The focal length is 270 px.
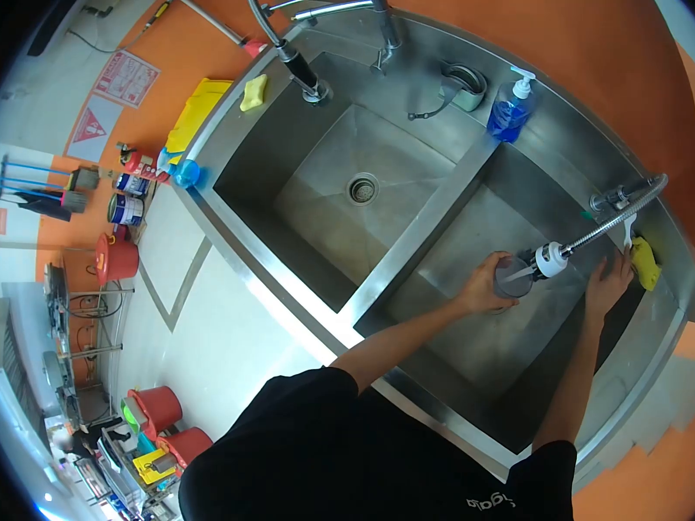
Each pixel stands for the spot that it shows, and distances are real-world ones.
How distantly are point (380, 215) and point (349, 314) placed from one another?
40.6cm

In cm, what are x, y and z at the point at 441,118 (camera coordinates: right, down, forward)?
(23.9, -37.9, 59.9)

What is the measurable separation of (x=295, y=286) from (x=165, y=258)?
1.955 meters

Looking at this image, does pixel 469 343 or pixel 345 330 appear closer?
pixel 345 330

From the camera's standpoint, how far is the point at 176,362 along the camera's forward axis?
1.842m

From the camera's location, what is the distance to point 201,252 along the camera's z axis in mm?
1729

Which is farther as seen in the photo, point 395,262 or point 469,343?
point 469,343

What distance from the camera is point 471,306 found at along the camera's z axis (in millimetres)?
410

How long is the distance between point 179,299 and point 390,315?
182.0cm

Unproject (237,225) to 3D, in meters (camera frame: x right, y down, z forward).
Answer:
(-0.275, -0.086, 0.619)

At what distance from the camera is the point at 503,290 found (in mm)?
417

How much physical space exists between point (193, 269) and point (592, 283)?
2135 millimetres

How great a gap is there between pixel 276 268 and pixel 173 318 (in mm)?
1876

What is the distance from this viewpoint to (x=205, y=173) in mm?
682

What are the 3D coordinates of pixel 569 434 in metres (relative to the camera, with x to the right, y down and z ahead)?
(0.335, 0.271, 0.232)

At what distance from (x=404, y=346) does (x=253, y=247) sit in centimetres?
41.1

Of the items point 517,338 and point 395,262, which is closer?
point 395,262

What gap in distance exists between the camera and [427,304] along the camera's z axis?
0.769 meters

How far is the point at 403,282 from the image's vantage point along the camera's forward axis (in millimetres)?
758

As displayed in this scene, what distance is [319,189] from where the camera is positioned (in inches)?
34.89

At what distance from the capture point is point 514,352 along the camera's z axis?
2.274 ft
